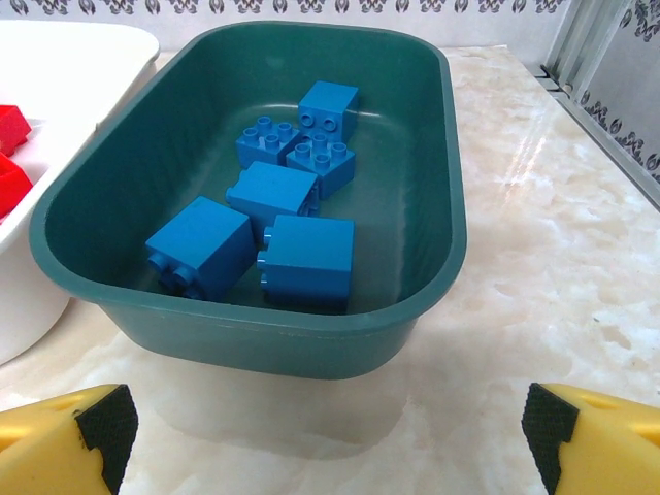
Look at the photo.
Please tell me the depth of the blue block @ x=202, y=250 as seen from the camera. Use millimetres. 183 millimetres.
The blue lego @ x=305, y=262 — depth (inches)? 7.1 inches.
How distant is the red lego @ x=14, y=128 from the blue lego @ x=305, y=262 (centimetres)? 24.7 centimetres.
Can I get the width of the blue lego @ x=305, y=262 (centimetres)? 4.2 centimetres.
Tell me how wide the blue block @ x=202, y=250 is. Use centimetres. 5.1 centimetres.
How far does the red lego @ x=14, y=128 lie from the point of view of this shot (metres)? 0.278 metres.
